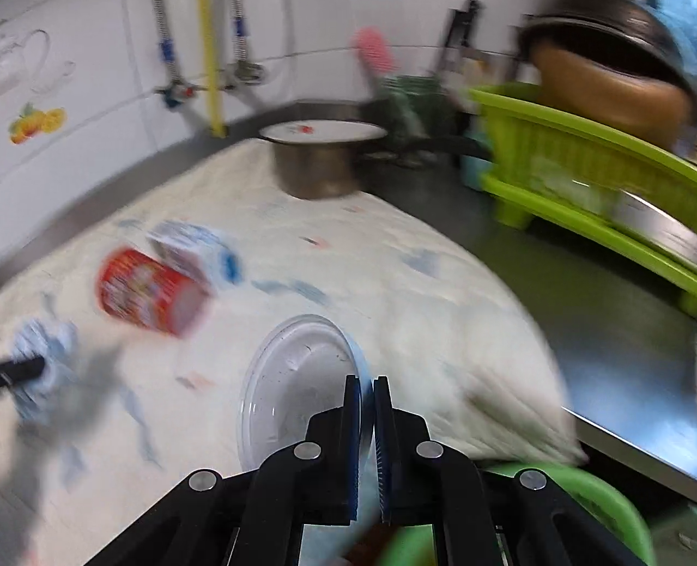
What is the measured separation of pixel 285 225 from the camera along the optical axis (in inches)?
17.51

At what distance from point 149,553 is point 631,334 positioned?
1.327ft

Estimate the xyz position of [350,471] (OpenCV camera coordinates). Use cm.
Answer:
(0.0, 4.6, 7.3)

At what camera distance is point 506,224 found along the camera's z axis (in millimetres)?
421

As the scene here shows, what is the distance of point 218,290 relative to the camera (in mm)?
340

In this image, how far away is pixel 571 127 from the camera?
26.7cm

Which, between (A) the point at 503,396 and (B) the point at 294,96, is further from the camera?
(B) the point at 294,96

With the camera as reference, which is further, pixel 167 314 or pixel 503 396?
pixel 167 314

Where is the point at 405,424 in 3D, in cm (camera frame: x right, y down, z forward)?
(1.6, 4.1, 8.9)

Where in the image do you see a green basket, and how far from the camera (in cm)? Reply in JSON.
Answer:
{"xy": [603, 494], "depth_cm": 19.7}

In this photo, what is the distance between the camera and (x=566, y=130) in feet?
0.917

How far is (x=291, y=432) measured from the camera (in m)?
0.129

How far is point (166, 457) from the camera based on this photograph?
20.8cm

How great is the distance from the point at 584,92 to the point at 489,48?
14.93 inches

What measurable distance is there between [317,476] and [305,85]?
71.4 cm

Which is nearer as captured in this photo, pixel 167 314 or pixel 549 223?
pixel 167 314

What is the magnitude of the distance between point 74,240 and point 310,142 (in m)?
0.398

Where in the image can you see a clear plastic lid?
[297,383]

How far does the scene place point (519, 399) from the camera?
0.786 feet
